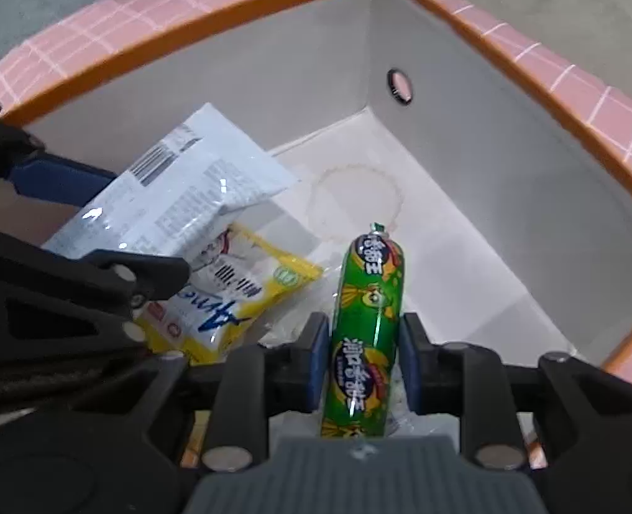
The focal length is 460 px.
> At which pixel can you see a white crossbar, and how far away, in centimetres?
The camera can't see the white crossbar from here.
> what is distance of the green sausage to the camera
Tell me briefly.
I'd estimate 13.2 centimeters.
> Where in the image do you see a yellow packet, and how far from the camera (in centimetres)?
column 235, row 293, 20.8 centimeters
> the depth at the surface at column 511, row 25? Tell me briefly.
That's 34.6 centimeters.
